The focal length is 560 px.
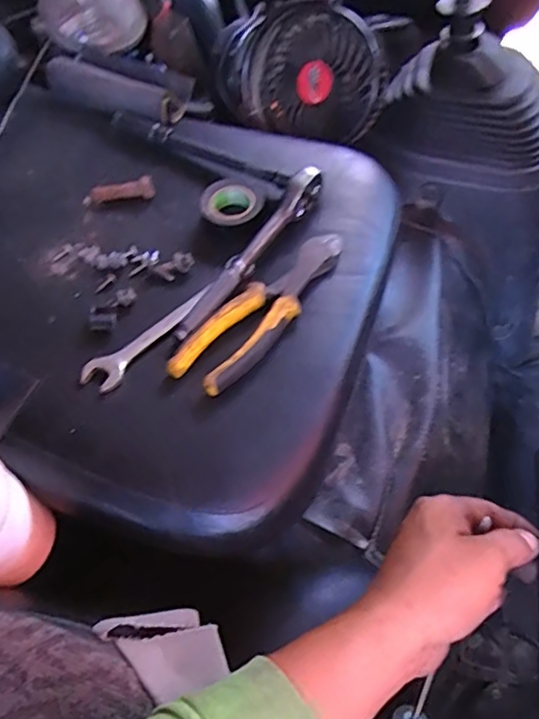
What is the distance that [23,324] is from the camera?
42.9 centimetres

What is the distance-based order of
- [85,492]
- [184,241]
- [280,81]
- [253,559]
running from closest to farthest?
[85,492], [253,559], [184,241], [280,81]

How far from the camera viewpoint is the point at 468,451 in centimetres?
54.4

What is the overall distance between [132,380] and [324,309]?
6.24 inches

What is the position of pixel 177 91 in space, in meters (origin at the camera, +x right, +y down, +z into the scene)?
(-0.095, -0.278, 0.583)

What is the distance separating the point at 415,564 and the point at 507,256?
472 mm

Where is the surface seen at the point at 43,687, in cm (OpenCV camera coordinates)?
(-12.3, 17.8, 30.4)

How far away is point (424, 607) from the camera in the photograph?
0.310 m

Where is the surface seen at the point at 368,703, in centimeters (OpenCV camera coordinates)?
(5.3, 18.4, 30.0)

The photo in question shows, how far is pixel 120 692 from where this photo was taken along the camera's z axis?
1.015 feet

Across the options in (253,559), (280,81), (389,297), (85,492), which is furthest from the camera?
(280,81)

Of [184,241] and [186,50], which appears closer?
[184,241]

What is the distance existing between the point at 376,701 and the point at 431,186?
52.2cm

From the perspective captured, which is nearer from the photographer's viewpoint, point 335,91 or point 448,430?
point 448,430

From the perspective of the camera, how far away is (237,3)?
715mm

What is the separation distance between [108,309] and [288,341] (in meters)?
0.144

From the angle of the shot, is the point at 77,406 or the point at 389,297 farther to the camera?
the point at 389,297

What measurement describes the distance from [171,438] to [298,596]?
16.0 cm

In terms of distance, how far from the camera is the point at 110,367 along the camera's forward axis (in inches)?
16.14

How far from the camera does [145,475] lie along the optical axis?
1.196ft

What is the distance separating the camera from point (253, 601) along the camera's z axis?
1.375 ft

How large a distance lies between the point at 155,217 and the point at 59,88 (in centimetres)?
22.5

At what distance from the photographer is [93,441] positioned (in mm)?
377
